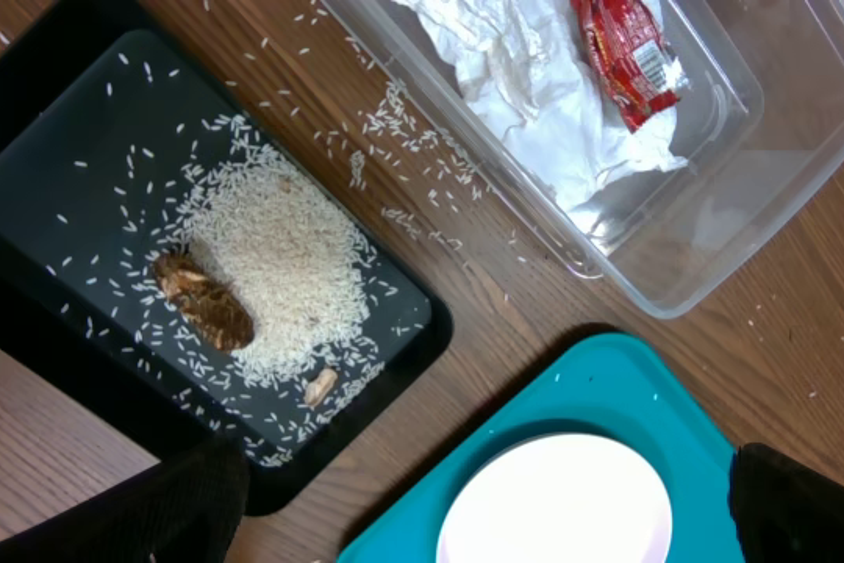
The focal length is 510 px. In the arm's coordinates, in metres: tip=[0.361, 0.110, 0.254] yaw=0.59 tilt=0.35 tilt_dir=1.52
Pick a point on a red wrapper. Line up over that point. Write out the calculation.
Red wrapper: at (633, 63)
Spot straight below the gripper: (410, 268)
Offset right in the picture ≈ 0.137 m
Offset up in the picture ≈ 0.131 m
Picture right, in the arm's axes = (cos(yaw), sin(yaw)) = (cos(0.59), sin(0.59)) = (0.831, 0.556)
Picture up, in the arm's axes = (-sin(yaw), cos(yaw)) = (-0.556, 0.831)
Move = offset right × picture right + offset up × picture up = 0.137 × (0.831, 0.556) + 0.131 × (-0.556, 0.831) = (0.041, 0.185) m
Goal = tip + move = (0.361, 0.110) + (0.041, 0.185) = (0.402, 0.295) m
Length of the move = √(0.041² + 0.185²) = 0.189 m
Lined up to begin with (within 0.02 m)? 0.189 ≥ 0.02, so no
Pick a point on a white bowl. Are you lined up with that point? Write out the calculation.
White bowl: at (563, 502)
Spot straight below the gripper: (410, 268)
Offset right in the picture ≈ 0.115 m
Offset up in the picture ≈ -0.186 m
Picture right, in the arm's axes = (cos(yaw), sin(yaw)) = (cos(0.59), sin(0.59)) = (0.831, 0.556)
Picture up, in the arm's axes = (-sin(yaw), cos(yaw)) = (-0.556, 0.831)
Move = offset right × picture right + offset up × picture up = 0.115 × (0.831, 0.556) + (-0.186) × (-0.556, 0.831) = (0.199, -0.091) m
Goal = tip + move = (0.361, 0.110) + (0.199, -0.091) = (0.560, 0.019) m
Length of the move = √(0.199² + (-0.091)²) = 0.219 m
Lined up (within 0.02 m)? 0.219 ≥ 0.02, so no
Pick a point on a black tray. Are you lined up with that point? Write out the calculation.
Black tray: at (67, 124)
Spot straight below the gripper: (410, 268)
Offset right in the picture ≈ -0.188 m
Offset up in the picture ≈ 0.085 m
Picture right, in the arm's axes = (cos(yaw), sin(yaw)) = (cos(0.59), sin(0.59)) = (0.831, 0.556)
Picture up, in the arm's axes = (-sin(yaw), cos(yaw)) = (-0.556, 0.831)
Move = offset right × picture right + offset up × picture up = -0.188 × (0.831, 0.556) + 0.085 × (-0.556, 0.831) = (-0.203, -0.034) m
Goal = tip + move = (0.361, 0.110) + (-0.203, -0.034) = (0.158, 0.076) m
Length of the move = √((-0.203)² + (-0.034)²) = 0.206 m
Lined up (within 0.02 m)? 0.206 ≥ 0.02, so no
